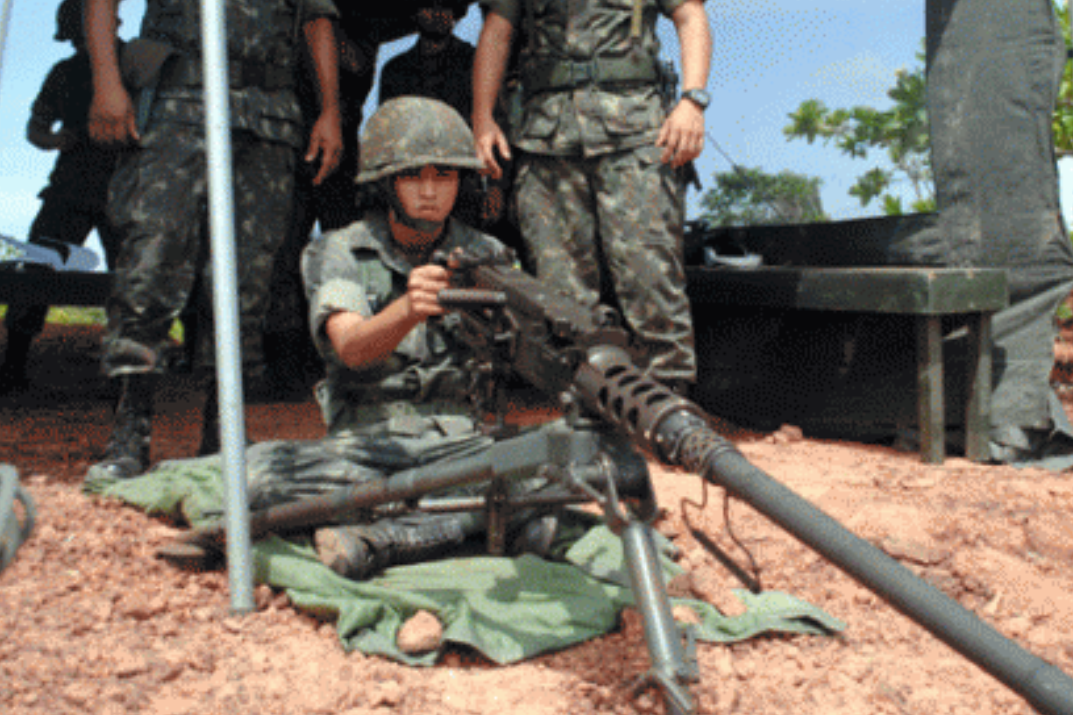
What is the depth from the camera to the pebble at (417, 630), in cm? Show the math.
Edge pixels: (396, 633), (443, 633)
Physical size across the line of sight: about 10.3 cm
Size in the image = 443 - 396 = 47 px
Focal length: about 1100 px
Distance from the camera = focal length * physical size / size in the image = 1100 * 10.3 / 47 = 241.1 cm
